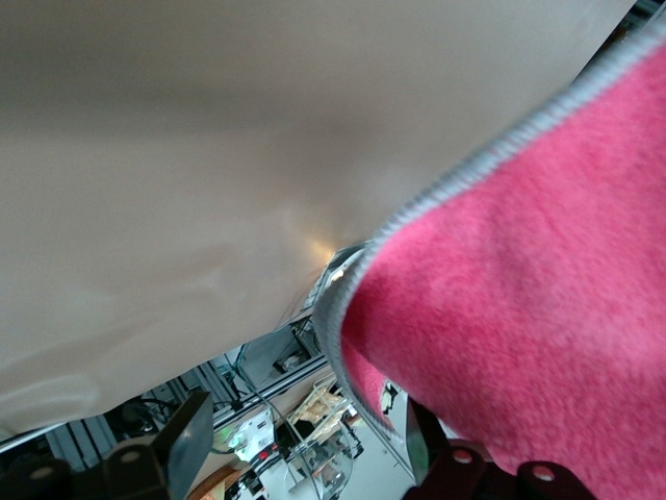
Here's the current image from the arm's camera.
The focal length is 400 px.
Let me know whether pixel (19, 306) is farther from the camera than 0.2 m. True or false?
True.
